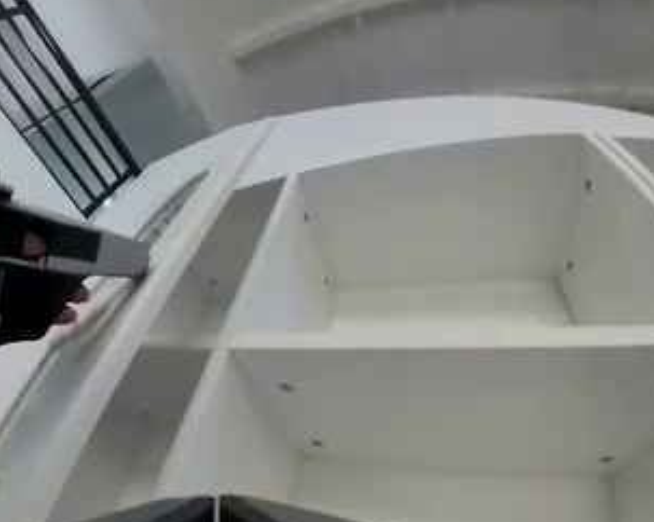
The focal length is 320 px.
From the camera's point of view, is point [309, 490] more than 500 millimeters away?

nope

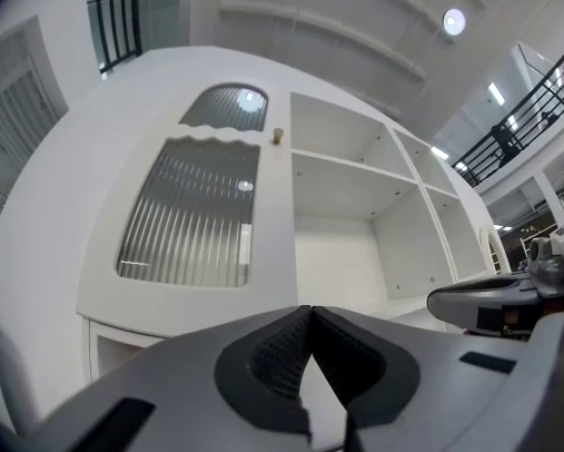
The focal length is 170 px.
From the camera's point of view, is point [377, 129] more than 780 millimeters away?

nope

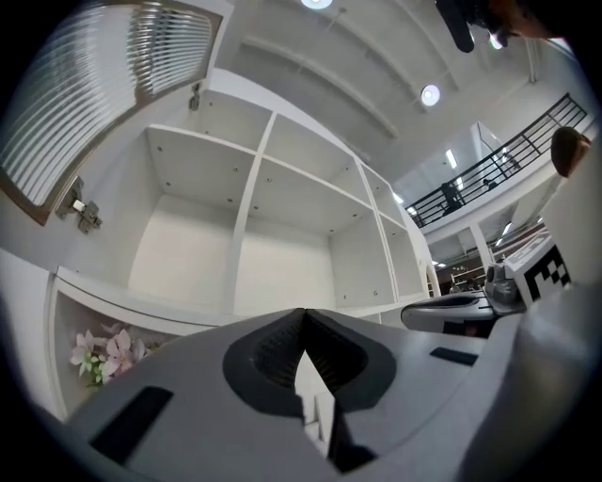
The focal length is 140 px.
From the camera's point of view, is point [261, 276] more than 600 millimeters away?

nope

